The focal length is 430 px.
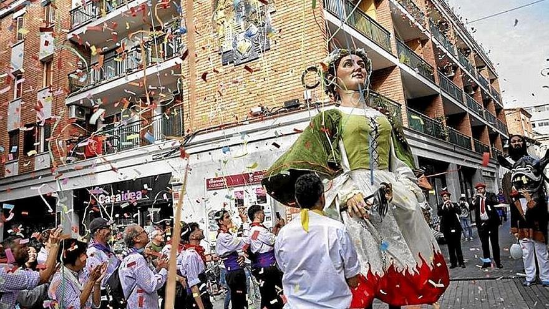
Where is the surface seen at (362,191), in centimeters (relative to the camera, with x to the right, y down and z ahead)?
(49, 21, 237)

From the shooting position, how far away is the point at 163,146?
520 inches

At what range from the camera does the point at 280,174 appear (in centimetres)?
259

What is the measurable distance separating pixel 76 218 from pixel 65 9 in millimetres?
8535

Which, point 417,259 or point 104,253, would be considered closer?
point 417,259

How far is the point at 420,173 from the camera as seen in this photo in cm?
296

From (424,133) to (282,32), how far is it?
24.6 ft

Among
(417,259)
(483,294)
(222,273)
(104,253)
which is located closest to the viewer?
(417,259)

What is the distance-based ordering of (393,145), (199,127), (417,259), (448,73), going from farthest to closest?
(448,73) → (199,127) → (393,145) → (417,259)

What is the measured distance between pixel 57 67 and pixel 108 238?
14226mm

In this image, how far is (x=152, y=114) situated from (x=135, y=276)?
10.4m

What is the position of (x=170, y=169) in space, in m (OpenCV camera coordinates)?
(-3.22, 0.46, 13.11)

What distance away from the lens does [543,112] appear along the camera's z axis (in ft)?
218

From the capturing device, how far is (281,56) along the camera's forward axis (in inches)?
423

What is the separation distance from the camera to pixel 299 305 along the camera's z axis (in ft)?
8.16

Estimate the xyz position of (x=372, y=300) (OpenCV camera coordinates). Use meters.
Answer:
(0.55, 0.82, 2.40)

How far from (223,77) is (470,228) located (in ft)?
34.1

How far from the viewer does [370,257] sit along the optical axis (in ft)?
7.73

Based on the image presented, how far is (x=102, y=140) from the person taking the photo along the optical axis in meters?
14.8

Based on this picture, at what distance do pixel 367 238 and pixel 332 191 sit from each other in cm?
34

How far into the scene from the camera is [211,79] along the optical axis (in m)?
11.5

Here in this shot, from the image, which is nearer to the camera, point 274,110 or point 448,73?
point 274,110
